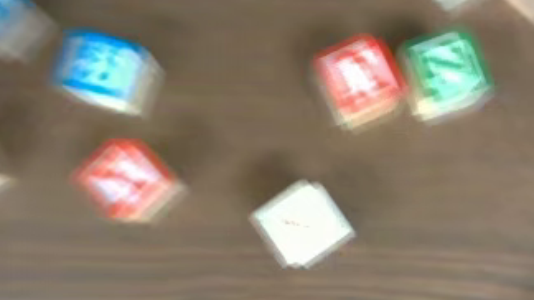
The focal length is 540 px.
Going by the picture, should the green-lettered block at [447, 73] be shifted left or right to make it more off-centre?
right

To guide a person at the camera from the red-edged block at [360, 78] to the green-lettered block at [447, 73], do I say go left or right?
right

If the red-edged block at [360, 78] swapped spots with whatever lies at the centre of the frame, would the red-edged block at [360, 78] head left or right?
left

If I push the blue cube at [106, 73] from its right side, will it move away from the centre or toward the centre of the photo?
away from the centre

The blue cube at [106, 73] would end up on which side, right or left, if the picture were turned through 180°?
right

